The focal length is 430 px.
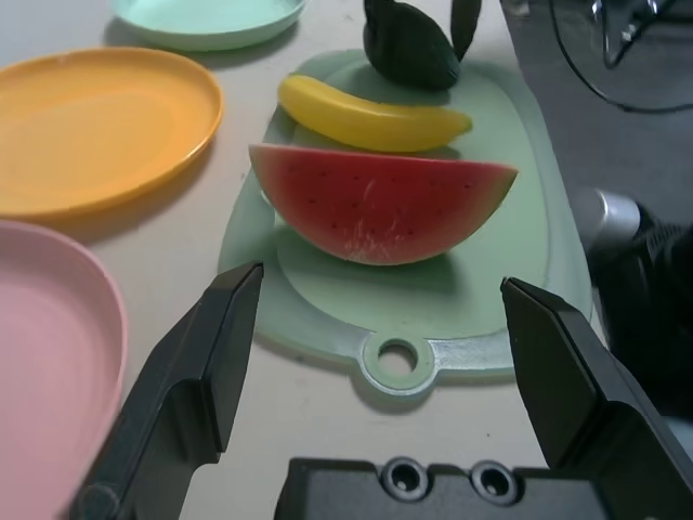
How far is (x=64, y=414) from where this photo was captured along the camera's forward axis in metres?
0.181

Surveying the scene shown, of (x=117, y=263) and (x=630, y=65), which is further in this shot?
(x=630, y=65)

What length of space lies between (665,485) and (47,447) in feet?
0.678

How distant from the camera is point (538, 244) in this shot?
0.828ft

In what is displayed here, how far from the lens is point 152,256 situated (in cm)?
24.4

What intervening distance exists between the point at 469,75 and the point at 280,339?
317 millimetres

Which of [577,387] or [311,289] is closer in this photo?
[577,387]

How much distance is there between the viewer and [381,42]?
35.2 cm

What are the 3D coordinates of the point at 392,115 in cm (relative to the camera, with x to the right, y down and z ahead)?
(3.2, -10.1, 29.1)

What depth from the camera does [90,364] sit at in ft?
0.640

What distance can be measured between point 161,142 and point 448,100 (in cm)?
23.5

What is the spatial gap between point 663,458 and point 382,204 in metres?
0.157

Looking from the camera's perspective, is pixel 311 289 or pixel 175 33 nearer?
pixel 311 289

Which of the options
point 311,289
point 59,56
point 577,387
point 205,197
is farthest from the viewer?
point 59,56

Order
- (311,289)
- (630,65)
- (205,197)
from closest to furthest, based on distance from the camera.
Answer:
(311,289), (205,197), (630,65)

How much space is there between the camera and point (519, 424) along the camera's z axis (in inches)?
7.41

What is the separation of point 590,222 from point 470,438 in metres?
0.332

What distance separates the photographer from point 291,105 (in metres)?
0.317

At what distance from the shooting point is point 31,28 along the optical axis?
0.424 metres

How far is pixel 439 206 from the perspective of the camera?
20.7cm

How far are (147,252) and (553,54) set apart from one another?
9.093 ft

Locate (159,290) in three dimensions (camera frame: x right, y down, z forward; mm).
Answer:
(-101, 15, 229)

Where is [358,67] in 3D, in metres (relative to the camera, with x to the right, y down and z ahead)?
(0.012, -0.181, 0.394)
